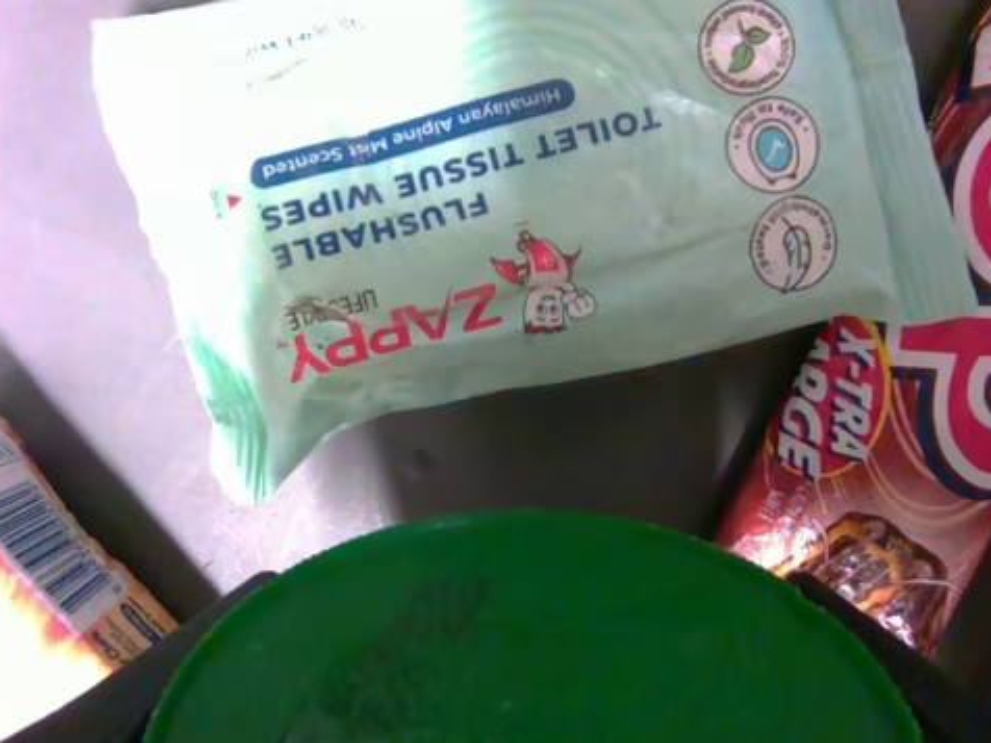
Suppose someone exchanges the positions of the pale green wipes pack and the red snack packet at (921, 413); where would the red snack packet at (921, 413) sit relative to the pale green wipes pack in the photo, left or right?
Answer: left
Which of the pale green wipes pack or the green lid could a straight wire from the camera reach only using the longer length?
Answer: the pale green wipes pack
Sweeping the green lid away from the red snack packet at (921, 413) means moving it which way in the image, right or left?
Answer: left
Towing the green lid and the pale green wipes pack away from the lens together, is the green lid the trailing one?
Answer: yes
